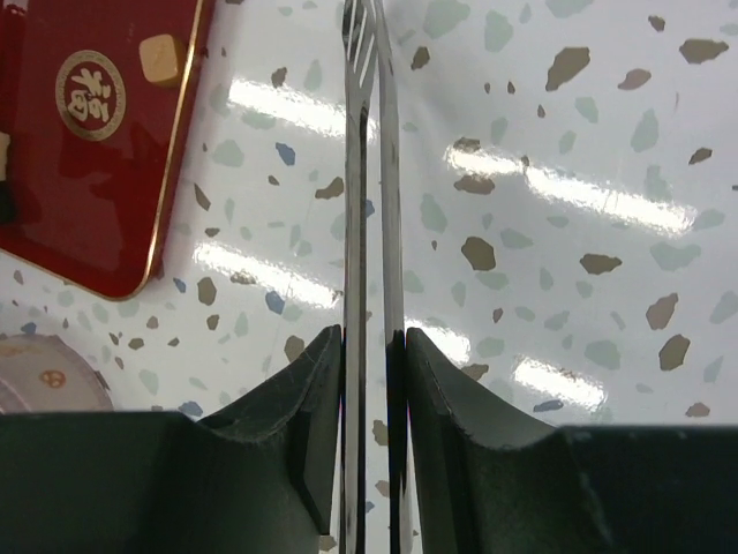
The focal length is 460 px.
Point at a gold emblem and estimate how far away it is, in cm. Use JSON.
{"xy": [90, 89], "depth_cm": 29.0}
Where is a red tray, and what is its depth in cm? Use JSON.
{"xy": [93, 181], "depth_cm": 30.2}
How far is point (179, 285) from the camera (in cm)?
30.4
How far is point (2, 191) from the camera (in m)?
0.315
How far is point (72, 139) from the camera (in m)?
0.300
